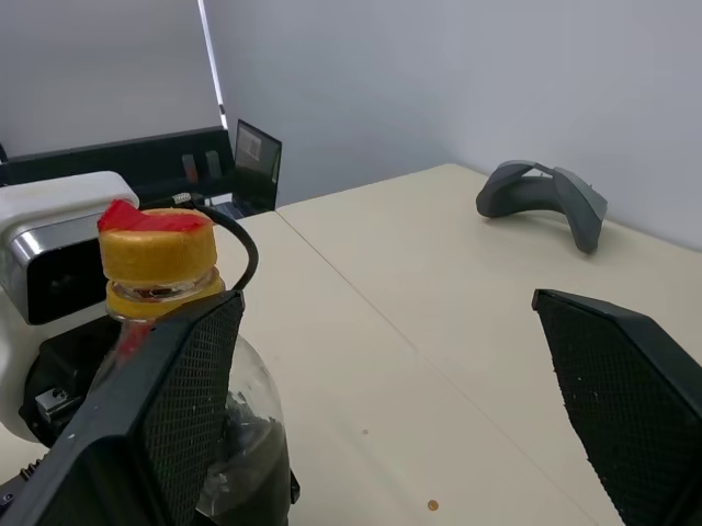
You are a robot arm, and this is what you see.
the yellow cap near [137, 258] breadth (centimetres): 1.3
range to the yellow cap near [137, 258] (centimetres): 10.1
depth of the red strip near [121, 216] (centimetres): 10.8
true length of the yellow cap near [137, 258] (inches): 1.1
